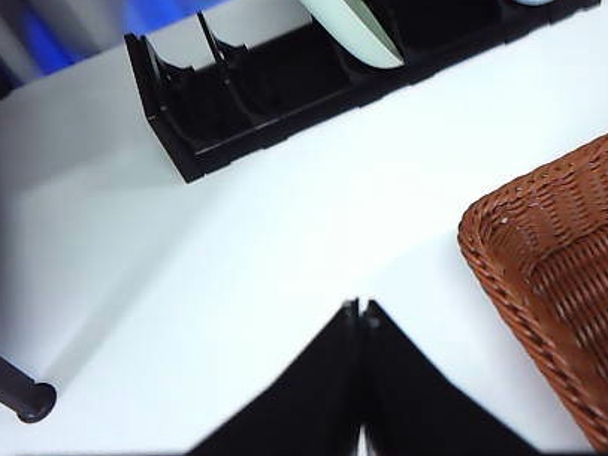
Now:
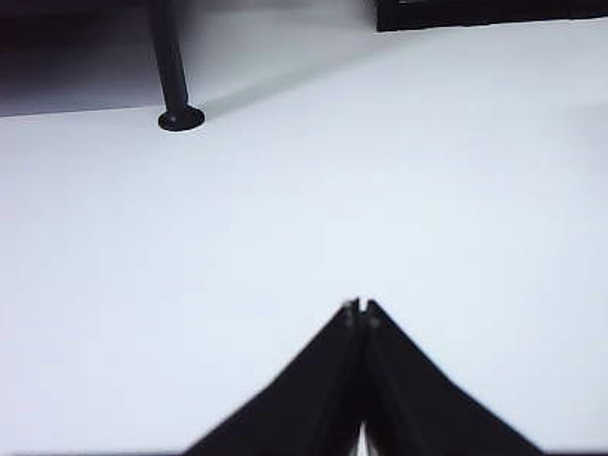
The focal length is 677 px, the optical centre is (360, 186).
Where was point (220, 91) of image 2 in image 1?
[60, 344]
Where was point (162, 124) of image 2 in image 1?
[23, 420]
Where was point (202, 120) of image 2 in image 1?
[55, 396]
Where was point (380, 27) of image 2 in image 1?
[187, 179]
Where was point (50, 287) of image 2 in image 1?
out of view
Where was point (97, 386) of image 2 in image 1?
out of view
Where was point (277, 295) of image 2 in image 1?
out of view
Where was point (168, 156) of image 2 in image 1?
out of view
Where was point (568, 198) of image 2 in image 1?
hidden
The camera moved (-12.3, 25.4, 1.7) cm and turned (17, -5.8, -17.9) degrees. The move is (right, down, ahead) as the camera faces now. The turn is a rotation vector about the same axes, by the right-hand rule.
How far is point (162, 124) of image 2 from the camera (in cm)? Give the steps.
Match in image 1: (23, 420)
Lens distortion: small
Corrected for the turn = (23, 420) rotated by (-17, 5.8, 17.9) degrees = (-25, 531)
Parallax in y = 531 − 124 = 407 px
Pixels from centre = 531 − 186 = 345 px
Depth = (focal length × move down − pixels from centre × move ahead) / parallax = (677 × 25.4 − 345 × 1.7) / 407 = (17195.8 − 586.5) / 407 = 16609.3 / 407 = 40.8 cm
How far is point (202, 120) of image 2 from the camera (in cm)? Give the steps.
Match in image 1: (55, 396)
Lens distortion: small
Corrected for the turn = (55, 396) rotated by (-17, 5.8, 17.9) degrees = (17, 516)
Parallax in y = 516 − 120 = 396 px
Pixels from centre = 516 − 186 = 330 px
Depth = (focal length × move down − pixels from centre × move ahead) / parallax = (677 × 25.4 − 330 × 1.7) / 396 = (17195.8 − 561) / 396 = 16634.8 / 396 = 42.0 cm
